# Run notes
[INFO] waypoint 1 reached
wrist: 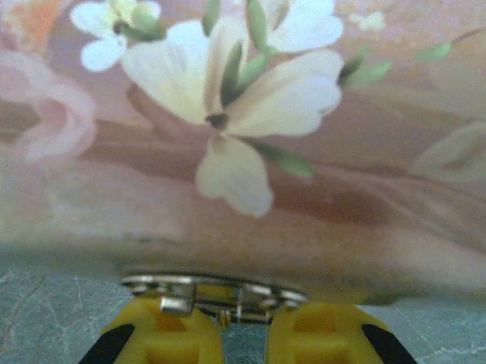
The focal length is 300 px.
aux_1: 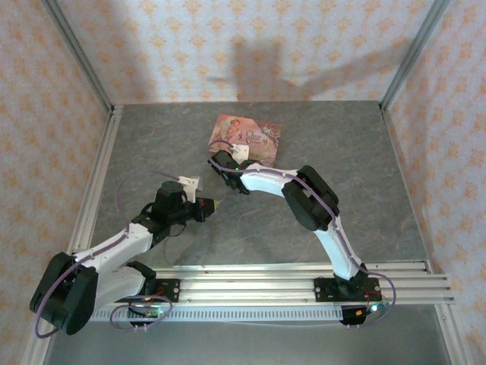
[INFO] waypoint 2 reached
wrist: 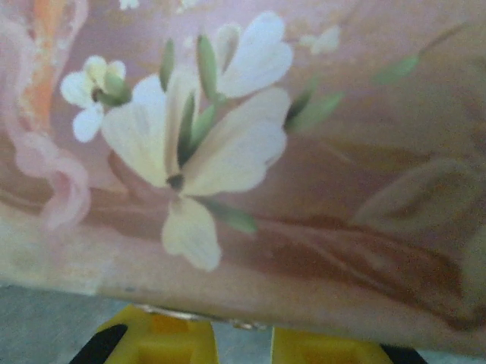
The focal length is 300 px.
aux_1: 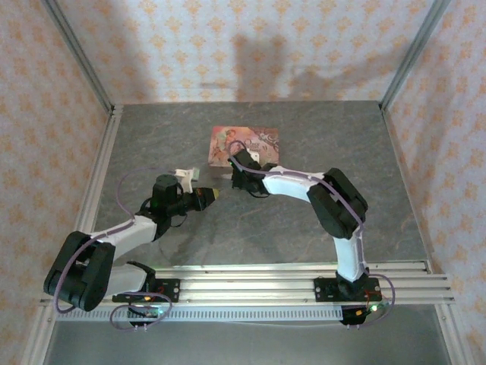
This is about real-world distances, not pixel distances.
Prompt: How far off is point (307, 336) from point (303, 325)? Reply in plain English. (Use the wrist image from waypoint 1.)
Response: The Euclidean distance from point (303, 325) to point (307, 336) measures 0.5 centimetres.

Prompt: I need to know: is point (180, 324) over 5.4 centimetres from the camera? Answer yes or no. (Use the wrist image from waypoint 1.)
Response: Yes.

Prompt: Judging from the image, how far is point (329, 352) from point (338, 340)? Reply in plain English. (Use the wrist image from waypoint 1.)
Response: Going straight from point (329, 352) to point (338, 340) covers 0.3 centimetres.

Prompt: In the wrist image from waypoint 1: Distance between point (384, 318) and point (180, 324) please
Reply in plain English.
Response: The segment joining point (384, 318) and point (180, 324) has a length of 7.5 centimetres.

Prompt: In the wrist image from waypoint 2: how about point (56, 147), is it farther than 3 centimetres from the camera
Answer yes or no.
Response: Yes.

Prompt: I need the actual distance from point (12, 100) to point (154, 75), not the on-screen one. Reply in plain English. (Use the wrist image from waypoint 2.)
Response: The straight-line distance between point (12, 100) and point (154, 75) is 3.8 centimetres.

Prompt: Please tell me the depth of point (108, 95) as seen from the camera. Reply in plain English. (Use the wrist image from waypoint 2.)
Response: The scene depth at point (108, 95) is 7.5 centimetres.

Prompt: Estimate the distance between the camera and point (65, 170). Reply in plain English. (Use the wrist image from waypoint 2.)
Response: The distance from the camera to point (65, 170) is 7.3 centimetres.

